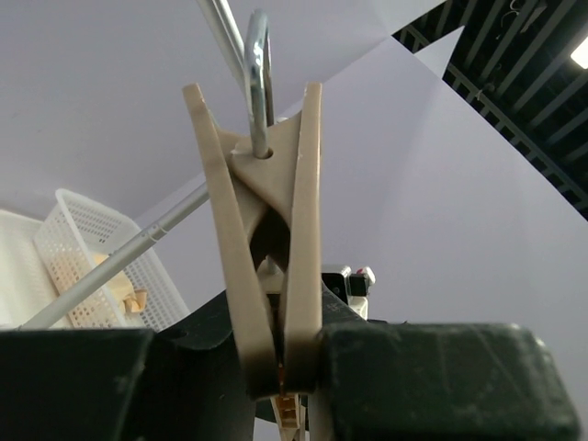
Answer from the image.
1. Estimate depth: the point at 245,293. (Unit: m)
Estimated at 0.068 m.
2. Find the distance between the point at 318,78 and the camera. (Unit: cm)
Depth: 90.9 cm.
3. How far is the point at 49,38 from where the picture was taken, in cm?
It's 46.9 cm away.
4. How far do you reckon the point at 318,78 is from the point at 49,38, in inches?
They're about 23.4 in apart.
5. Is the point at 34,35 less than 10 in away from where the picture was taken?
No.
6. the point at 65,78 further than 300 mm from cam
Yes.
